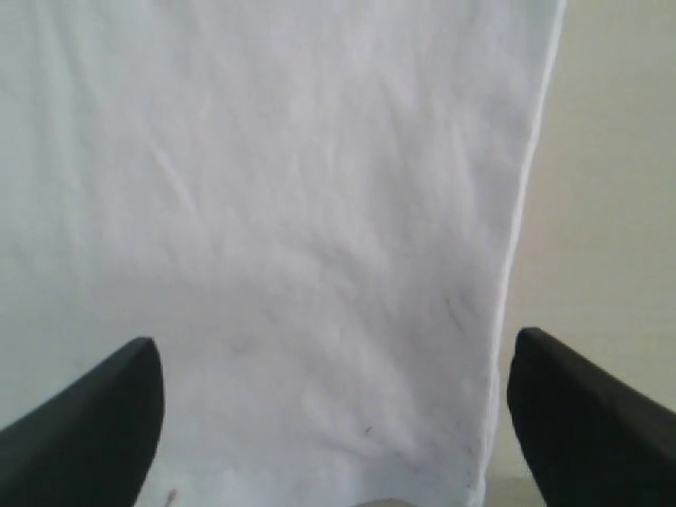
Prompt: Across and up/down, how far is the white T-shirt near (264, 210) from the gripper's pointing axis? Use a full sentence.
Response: To center the white T-shirt near (264, 210) on the tool axis, the gripper moves 2.1 centimeters left and 2.8 centimeters up.

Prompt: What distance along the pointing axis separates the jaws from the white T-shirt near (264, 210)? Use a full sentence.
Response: The forward offset of the white T-shirt near (264, 210) from the gripper's fingertips along the approach axis is 3.7 centimeters.

